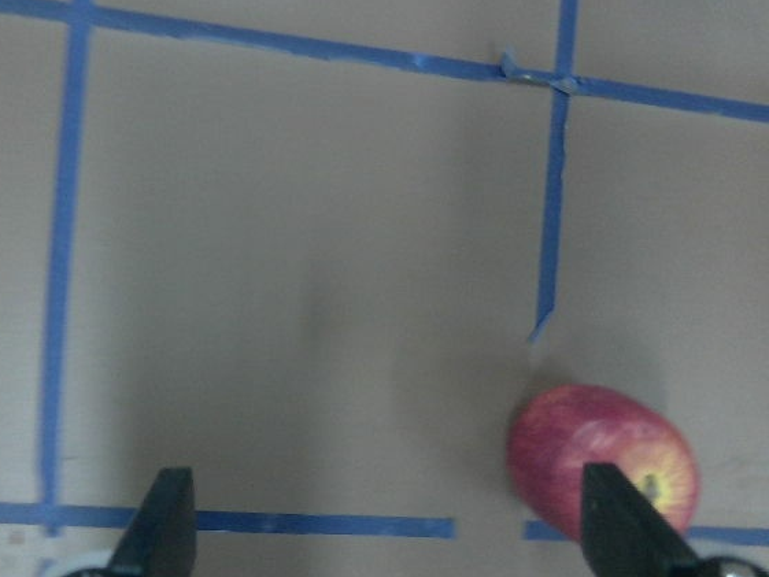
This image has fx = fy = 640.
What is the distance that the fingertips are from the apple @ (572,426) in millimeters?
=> ~165 mm
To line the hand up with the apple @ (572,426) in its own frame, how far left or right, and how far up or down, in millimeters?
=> 96 mm right and 38 mm down
